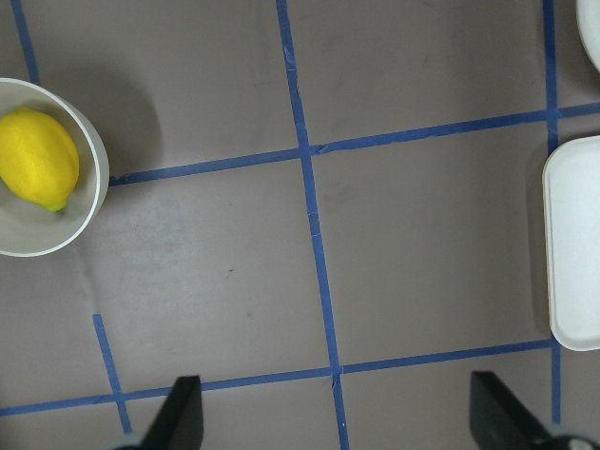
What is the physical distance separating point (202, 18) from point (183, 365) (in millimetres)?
355

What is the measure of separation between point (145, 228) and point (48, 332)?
165 mm

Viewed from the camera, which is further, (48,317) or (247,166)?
(48,317)

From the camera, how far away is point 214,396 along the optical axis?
49.5 centimetres

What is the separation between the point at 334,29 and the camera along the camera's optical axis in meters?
0.40

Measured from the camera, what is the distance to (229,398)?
0.49 m

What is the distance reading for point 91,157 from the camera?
1.424ft

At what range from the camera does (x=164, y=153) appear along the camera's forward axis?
1.424ft

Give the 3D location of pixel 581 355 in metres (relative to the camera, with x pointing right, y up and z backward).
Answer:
(0.303, -0.141, -0.474)

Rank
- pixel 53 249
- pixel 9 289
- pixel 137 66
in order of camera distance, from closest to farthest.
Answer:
pixel 53 249 < pixel 137 66 < pixel 9 289

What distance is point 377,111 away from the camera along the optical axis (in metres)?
0.42

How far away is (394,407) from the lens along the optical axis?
1.617 ft

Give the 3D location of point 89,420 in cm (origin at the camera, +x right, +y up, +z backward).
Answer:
(-24.1, -22.3, -50.5)

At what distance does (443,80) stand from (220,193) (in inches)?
9.42

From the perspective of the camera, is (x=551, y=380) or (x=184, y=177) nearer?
(x=184, y=177)

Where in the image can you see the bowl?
(85, 219)

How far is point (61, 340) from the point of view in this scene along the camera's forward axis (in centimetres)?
48.3

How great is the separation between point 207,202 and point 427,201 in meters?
0.22
